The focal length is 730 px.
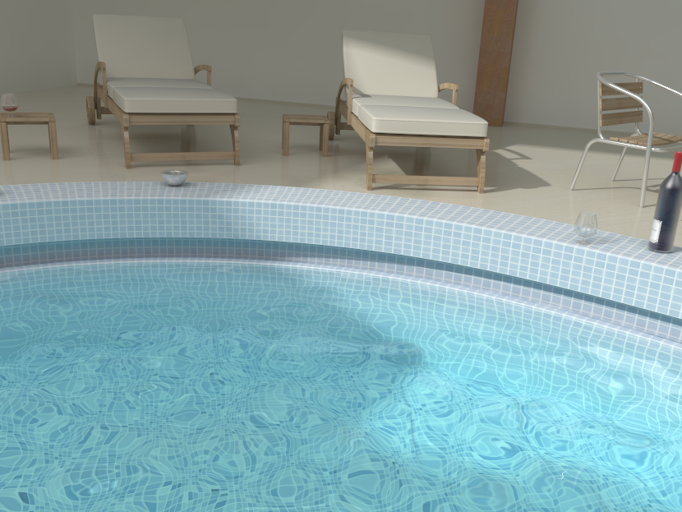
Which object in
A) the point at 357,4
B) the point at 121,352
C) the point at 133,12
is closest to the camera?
the point at 121,352

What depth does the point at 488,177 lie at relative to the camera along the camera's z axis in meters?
4.89

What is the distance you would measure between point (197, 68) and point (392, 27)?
2619mm

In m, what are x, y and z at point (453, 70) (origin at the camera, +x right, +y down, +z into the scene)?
(1.17, -1.92, 7.54)

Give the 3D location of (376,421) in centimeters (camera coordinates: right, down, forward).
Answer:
(12, 54, 236)

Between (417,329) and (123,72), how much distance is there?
3.62m

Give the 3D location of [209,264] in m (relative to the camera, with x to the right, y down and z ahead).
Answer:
(-0.67, 0.04, 3.73)

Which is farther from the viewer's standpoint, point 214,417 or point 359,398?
point 359,398

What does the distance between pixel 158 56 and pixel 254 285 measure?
3012 millimetres

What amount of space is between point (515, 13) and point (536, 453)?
5.68 metres

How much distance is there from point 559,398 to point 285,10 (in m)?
6.27

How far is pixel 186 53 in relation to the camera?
5.86 m

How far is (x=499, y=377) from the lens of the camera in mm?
2690

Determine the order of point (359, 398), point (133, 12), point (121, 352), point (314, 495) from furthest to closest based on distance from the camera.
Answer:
1. point (133, 12)
2. point (121, 352)
3. point (359, 398)
4. point (314, 495)

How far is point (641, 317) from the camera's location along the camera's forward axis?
10.4ft

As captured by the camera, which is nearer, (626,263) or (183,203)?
(626,263)

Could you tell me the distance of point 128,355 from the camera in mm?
2719

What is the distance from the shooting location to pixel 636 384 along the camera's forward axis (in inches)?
106

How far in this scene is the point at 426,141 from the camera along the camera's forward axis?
169 inches

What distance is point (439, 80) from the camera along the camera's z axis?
761 centimetres

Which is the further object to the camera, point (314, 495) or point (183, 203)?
point (183, 203)

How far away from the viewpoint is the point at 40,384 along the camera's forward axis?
2.49 m

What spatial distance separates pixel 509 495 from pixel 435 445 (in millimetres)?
295
